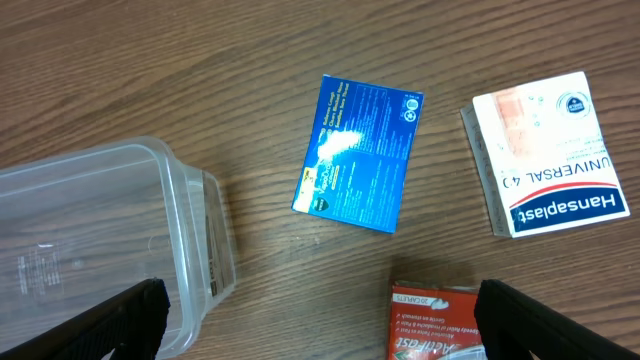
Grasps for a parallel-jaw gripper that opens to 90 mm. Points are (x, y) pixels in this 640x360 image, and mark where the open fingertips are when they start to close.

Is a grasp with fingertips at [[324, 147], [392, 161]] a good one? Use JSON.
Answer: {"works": false, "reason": "too_narrow"}

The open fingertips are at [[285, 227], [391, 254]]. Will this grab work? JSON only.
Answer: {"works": false, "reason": "misses"}

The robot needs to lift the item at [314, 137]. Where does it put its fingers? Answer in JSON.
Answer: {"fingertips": [[306, 145], [411, 168]]}

